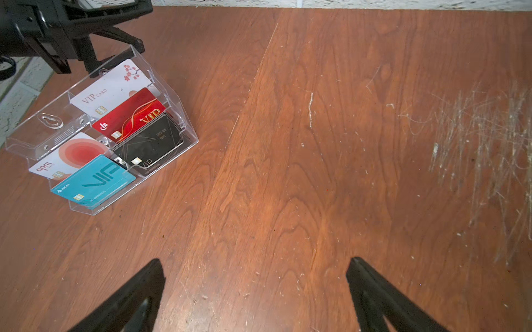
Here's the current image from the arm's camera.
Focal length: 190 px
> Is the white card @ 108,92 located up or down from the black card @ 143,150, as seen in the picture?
up
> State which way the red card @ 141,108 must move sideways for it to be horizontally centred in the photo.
right
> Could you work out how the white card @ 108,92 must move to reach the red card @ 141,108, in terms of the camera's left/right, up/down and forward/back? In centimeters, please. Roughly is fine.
3 centimeters right, then 2 centimeters down, then 1 centimeter forward
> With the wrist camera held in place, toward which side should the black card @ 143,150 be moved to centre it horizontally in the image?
right
